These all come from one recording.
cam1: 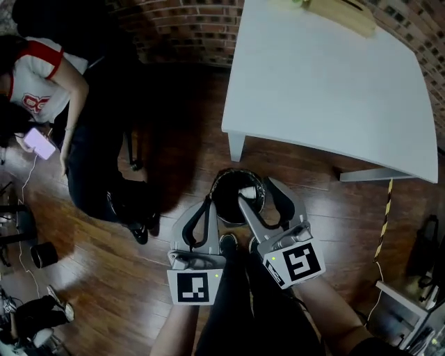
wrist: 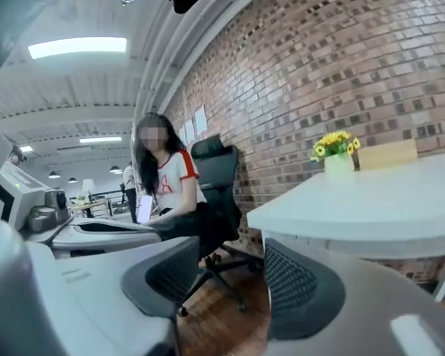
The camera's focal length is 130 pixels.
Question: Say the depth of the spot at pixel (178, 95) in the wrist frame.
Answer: I'd say 1.66 metres.

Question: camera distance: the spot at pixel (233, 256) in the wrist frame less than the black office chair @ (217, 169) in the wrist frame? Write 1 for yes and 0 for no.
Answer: 0

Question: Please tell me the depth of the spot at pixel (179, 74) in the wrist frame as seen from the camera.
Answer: 1.59 metres from the camera.

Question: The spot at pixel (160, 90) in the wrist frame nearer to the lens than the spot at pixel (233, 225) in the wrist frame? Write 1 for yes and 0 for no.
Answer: 0

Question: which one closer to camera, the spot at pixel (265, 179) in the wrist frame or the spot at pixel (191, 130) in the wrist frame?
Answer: The spot at pixel (265, 179) in the wrist frame is the nearer one.

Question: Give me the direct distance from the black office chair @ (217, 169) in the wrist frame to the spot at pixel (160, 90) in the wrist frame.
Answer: I'd say 2.23 metres.

